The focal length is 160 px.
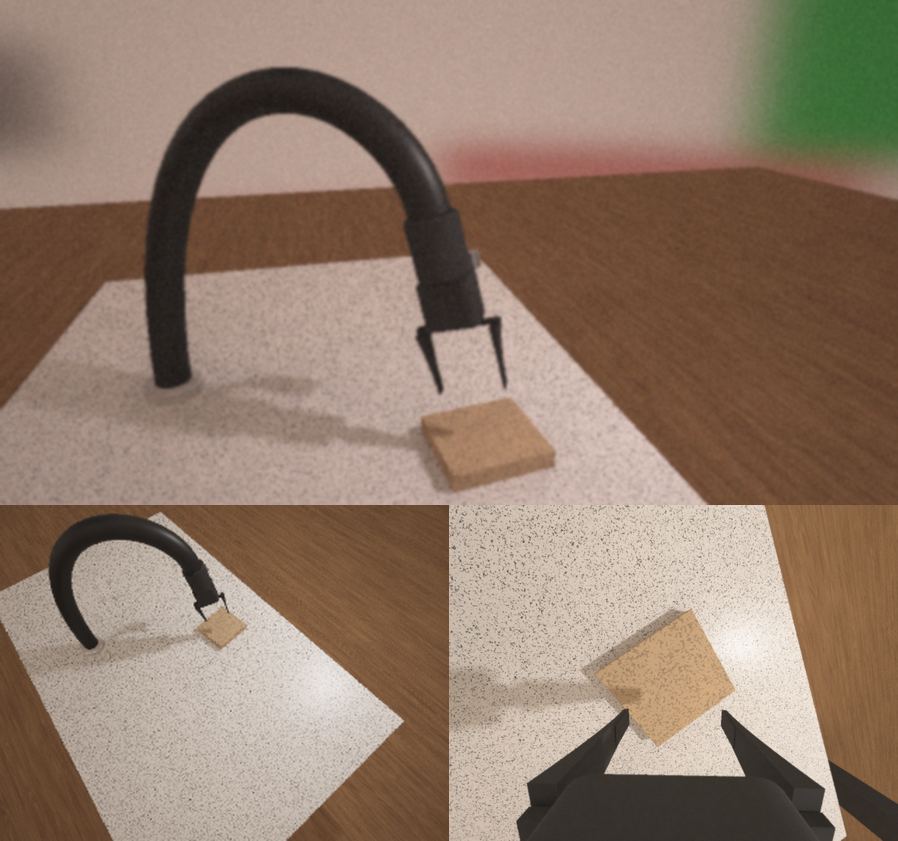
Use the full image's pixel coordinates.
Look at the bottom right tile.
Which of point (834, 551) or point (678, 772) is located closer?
point (678, 772)

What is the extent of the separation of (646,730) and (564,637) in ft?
0.510

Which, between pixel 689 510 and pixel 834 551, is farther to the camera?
pixel 834 551

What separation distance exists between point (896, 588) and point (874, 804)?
4.603 ft

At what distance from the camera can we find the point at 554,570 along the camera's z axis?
0.183 meters

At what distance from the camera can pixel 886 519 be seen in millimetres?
996

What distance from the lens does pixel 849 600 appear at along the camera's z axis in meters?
1.062

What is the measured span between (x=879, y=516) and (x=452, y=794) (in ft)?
6.618

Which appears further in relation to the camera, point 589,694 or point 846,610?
point 846,610

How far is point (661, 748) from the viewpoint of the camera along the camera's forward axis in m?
0.264

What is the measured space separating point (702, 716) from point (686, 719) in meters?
0.046

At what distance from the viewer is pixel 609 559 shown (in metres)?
0.193

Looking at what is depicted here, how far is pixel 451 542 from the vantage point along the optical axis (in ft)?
0.526

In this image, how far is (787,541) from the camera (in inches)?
34.73

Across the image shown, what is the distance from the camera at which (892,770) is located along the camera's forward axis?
5.371 ft

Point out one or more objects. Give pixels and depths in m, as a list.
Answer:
- box (668,678): 0.214 m

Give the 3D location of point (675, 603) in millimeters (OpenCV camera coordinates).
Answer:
(2, -94, 220)

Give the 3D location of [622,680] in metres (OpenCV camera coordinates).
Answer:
(-0.063, 0.009, 0.201)
